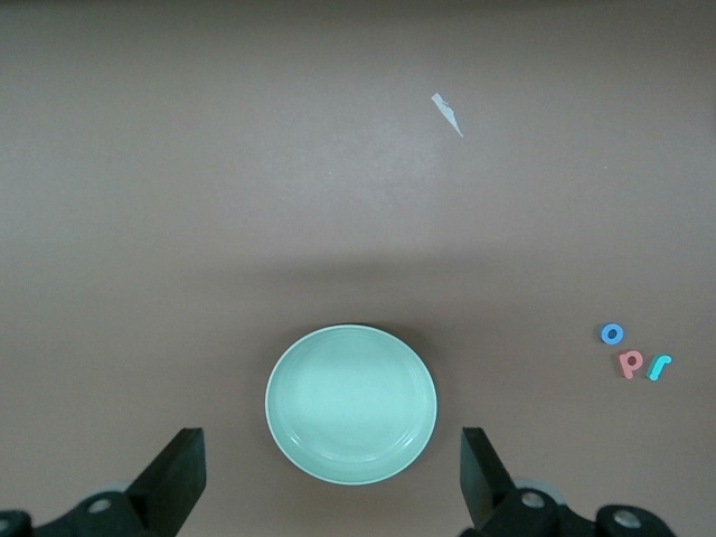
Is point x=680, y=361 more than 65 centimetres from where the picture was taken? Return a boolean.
False

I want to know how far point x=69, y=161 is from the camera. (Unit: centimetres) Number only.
48.7

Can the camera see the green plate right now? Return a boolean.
True

